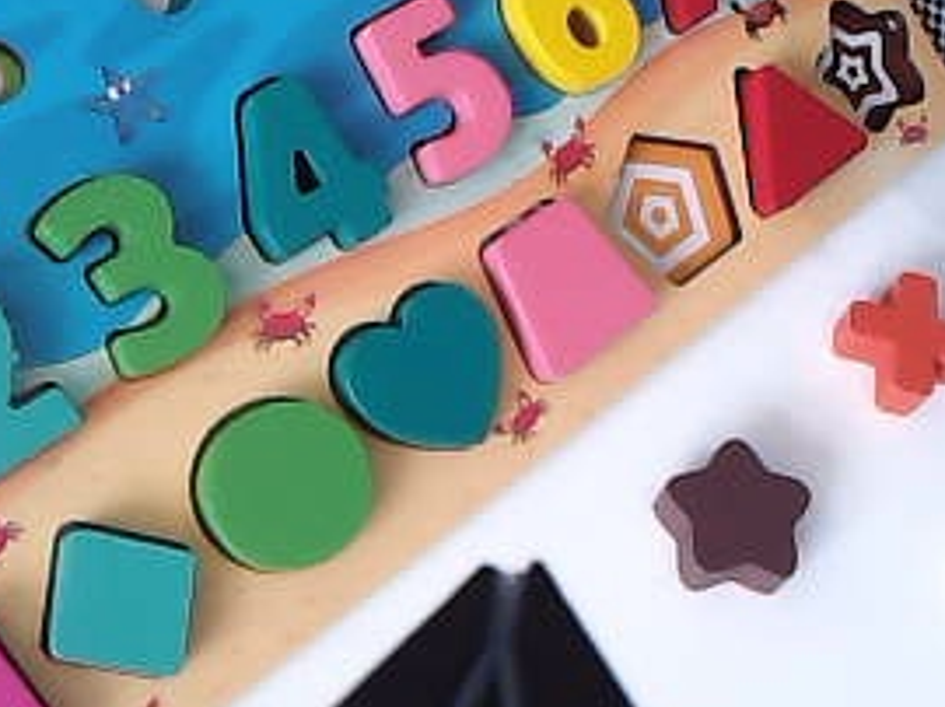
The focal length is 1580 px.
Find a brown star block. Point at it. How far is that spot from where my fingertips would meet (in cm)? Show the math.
Where the fingertips would meet: pixel (527, 587), depth ≈ 13.7 cm
Brown star block: pixel (733, 512), depth ≈ 34.9 cm
Forward = object depth - fingertip depth = 34.9 - 13.7 = 21.2 cm
Right of the fingertips ≈ 3.7 cm
Down from the fingertips ≈ 1.5 cm
Distance = √(forward² + right² + down²) = √(21.2² + 3.7² + 1.5²) = 21.6 cm
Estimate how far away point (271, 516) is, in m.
0.312
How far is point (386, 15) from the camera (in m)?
0.341
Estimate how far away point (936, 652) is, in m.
0.365
